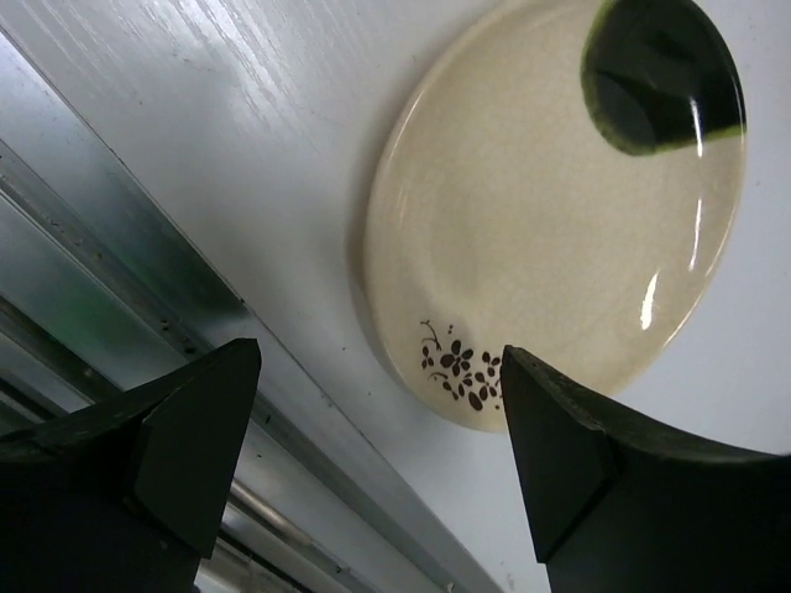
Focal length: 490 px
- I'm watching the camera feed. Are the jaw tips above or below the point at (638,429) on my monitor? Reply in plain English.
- The jaw tips appear above the point at (638,429) in the shot.
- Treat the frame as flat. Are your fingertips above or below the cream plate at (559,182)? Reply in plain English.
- The fingertips appear below the cream plate at (559,182) in the frame.
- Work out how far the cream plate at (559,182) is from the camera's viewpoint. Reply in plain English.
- Around 0.169 meters.
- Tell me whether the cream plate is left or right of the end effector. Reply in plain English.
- From what I can see, right.
